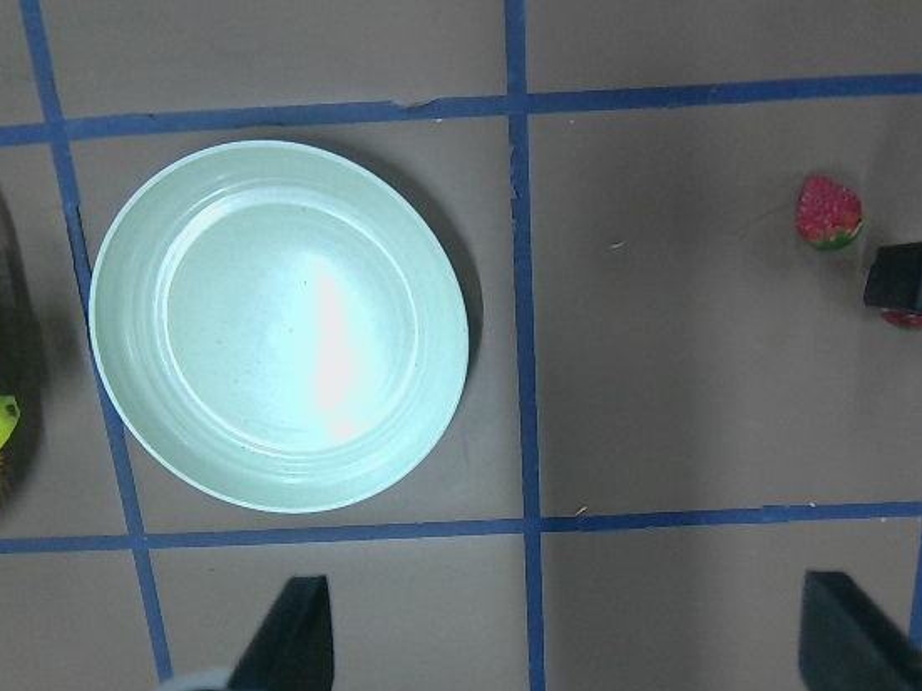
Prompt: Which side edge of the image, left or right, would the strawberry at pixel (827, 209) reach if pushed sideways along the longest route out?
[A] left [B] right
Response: A

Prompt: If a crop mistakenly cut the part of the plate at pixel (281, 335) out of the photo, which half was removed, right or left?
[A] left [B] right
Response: A

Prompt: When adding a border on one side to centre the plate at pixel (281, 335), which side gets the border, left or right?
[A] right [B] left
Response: B

